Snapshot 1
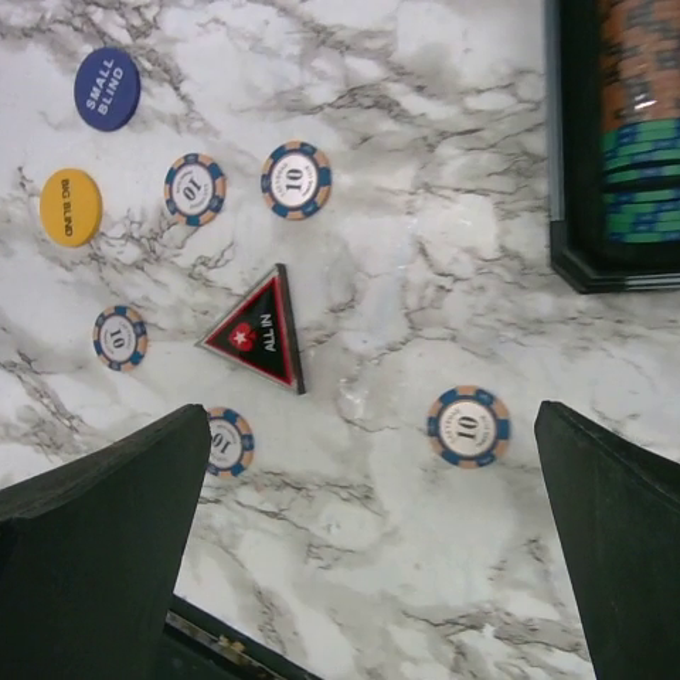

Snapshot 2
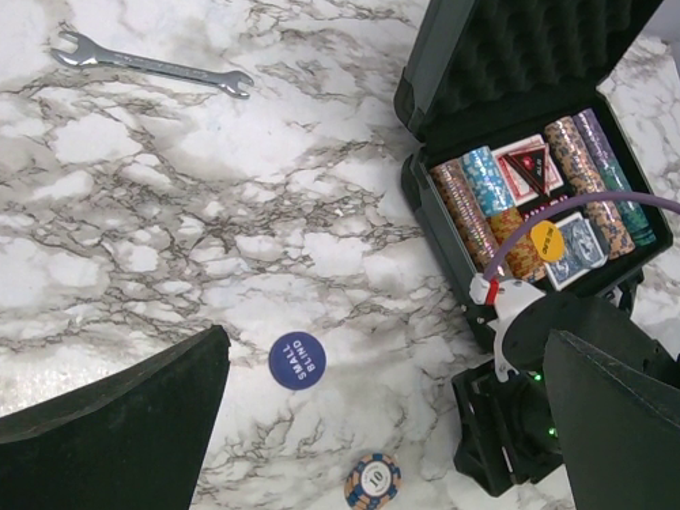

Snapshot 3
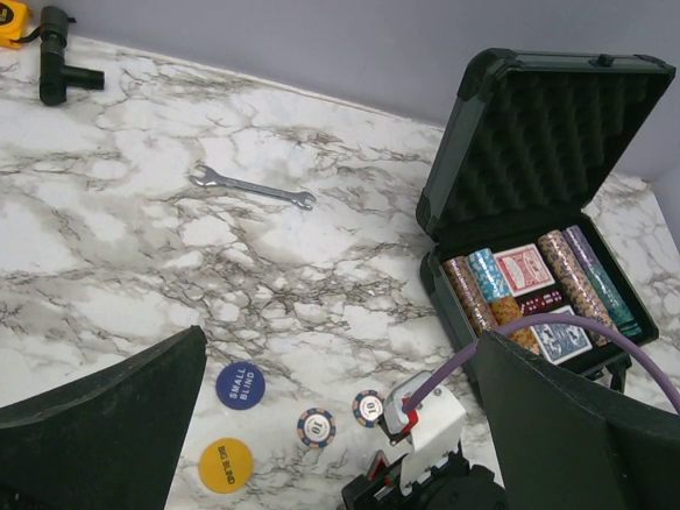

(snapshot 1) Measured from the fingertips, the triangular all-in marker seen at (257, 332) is 16.6 cm away.
